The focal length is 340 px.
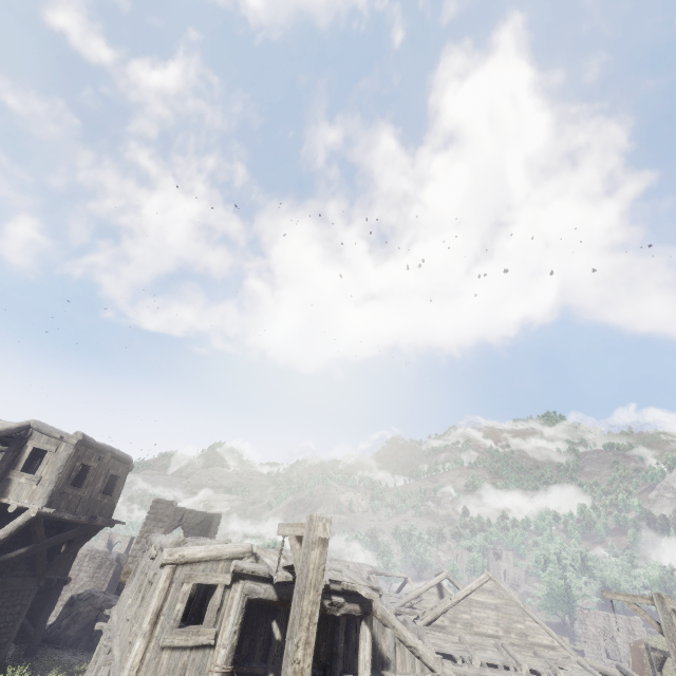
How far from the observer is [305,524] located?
508 cm

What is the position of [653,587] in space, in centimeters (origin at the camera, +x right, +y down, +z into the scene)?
(5407, 4284, 5797)

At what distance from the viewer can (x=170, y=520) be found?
89.6ft

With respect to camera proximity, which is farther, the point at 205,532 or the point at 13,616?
the point at 205,532

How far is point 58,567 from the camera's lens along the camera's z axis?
673 inches

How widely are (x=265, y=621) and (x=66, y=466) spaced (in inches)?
399

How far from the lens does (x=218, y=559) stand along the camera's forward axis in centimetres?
984

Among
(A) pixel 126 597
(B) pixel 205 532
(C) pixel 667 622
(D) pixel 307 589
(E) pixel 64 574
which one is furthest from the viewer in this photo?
(B) pixel 205 532

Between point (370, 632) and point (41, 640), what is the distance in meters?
19.7

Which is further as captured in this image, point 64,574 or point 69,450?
point 64,574

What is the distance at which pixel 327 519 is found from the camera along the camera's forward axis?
16.4ft

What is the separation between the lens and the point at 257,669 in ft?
35.3

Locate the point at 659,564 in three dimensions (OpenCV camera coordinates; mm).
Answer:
(57034, 40177, 59938)

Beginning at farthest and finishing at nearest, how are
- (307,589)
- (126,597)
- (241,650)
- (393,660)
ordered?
(126,597) → (393,660) → (241,650) → (307,589)

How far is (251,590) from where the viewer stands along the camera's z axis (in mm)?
9734

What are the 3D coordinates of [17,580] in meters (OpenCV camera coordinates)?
(-13.84, 10.47, 14.59)

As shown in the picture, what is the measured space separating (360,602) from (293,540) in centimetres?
808

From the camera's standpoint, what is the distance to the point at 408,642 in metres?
13.4

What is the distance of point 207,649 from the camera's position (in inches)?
353

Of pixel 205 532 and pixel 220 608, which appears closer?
pixel 220 608

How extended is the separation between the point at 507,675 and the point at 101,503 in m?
21.2

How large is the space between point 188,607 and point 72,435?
8.79 metres

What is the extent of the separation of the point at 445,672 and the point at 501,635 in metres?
7.96
